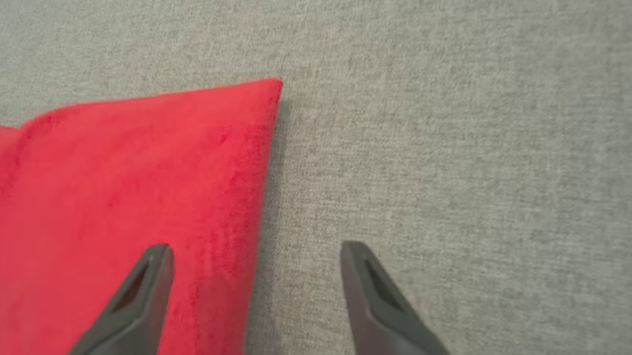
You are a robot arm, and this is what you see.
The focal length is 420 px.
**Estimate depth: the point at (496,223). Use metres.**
0.124 m

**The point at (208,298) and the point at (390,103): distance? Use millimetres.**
85 mm

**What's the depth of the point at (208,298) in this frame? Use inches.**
4.9 in

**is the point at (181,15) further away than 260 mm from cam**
no

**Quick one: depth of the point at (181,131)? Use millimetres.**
151 mm

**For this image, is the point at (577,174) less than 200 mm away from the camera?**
yes

